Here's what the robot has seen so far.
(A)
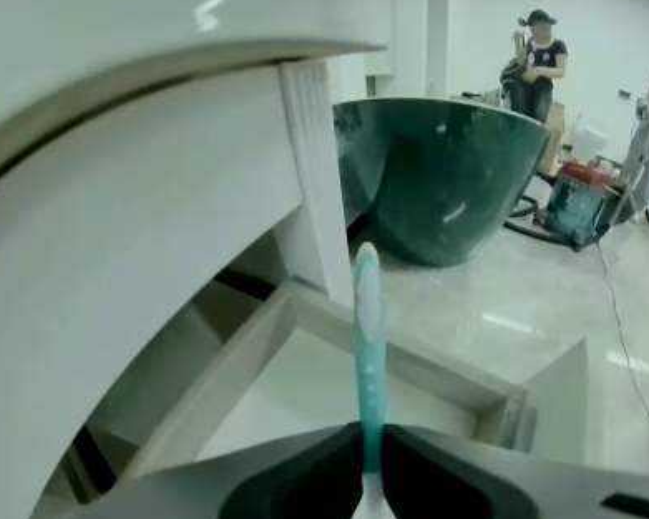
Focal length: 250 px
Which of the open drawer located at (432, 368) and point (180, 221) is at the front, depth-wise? point (180, 221)
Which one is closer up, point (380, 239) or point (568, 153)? point (380, 239)
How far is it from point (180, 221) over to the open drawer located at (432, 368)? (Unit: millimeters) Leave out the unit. 199
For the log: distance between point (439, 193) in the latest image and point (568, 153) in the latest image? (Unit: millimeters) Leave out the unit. 3454
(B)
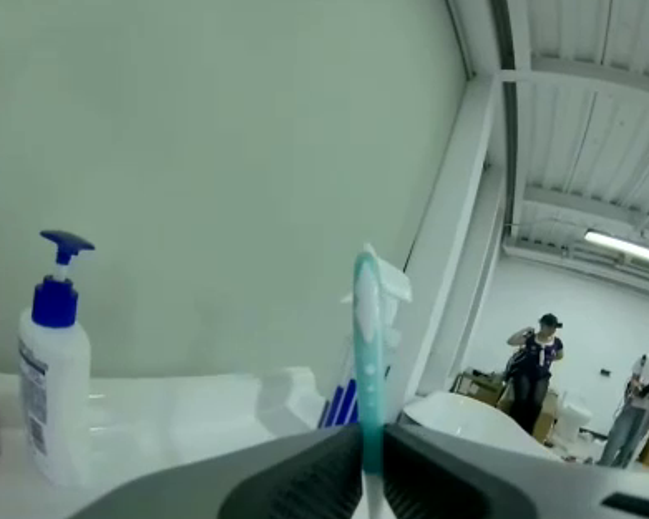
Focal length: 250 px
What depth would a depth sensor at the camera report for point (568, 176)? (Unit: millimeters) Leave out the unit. 1928
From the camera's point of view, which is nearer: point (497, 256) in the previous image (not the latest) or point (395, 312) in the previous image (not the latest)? point (395, 312) in the previous image (not the latest)
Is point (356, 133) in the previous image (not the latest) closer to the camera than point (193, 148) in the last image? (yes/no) no
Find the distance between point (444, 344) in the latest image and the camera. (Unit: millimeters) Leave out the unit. 1853
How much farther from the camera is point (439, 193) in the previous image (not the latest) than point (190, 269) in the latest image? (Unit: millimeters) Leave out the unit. 203
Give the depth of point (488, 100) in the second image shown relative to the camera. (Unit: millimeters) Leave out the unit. 1232
